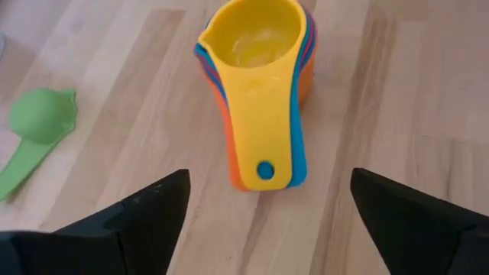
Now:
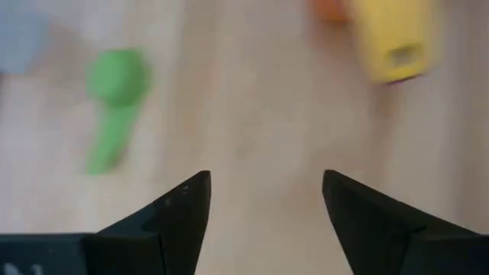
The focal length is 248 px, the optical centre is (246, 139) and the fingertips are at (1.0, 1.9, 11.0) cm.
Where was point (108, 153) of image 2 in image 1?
[9, 188]
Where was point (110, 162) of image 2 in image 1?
[11, 198]
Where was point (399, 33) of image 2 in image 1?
[262, 150]
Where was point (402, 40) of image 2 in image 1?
[264, 156]
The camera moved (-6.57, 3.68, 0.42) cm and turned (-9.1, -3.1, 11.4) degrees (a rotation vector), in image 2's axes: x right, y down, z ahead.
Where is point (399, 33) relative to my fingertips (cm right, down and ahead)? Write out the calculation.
Match in image 1: (262, 150)
Lens distortion: small
With the camera's turn undone = (262, 150) rotated by (9.1, 3.1, -11.4) degrees = (274, 106)
Parallax in x = 274 − 399 = -125 px
Pixels from centre = 274 − 246 = 28 px
Depth = (focal length × move right − pixels from centre × move ahead) / parallax = (248 × (-6.57) − 28 × 0.42) / (-125) = (-1629.36 − 11.76) / (-125) = -1641.12 / (-125) = 13.1 cm
Right of the camera ≈ 8.2 cm
Down from the camera ≈ -5.7 cm
From the fingertips = (right, down, depth) − fingertips = (8.2, -5.7, 13.1) − (1.0, 1.9, 11.0) = (7.2, -7.6, 2.1) cm
If I closed now, would that point be between the fingertips? no
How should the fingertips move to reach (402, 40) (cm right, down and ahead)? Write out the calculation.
Match in image 1: (264, 156)
Lens distortion: small
With the camera's turn undone = (264, 156) rotated by (9.1, 3.1, -11.4) degrees = (277, 111)
Parallax in x = 277 − 402 = -125 px
Pixels from centre = 277 − 246 = 31 px
Depth = (focal length × move right − pixels from centre × move ahead) / parallax = (248 × (-6.57) − 31 × 0.42) / (-125) = (-1629.36 − 13.02) / (-125) = -1642.38 / (-125) = 13.1 cm
Right of the camera = (x − centre x) × depth / focal length = (402 − 246) × 13.1 / 248 = 8.2 cm
Down from the camera = (y − centre y) × depth / focal length = (40 − 139) × 13.1 / 248 = -5.2 cm
From the fingertips = (right, down, depth) − fingertips = (8.2, -5.2, 13.1) − (1.0, 1.9, 11.0) = (7.2, -7.1, 2.1) cm
If I closed now, would that point be between the fingertips? no
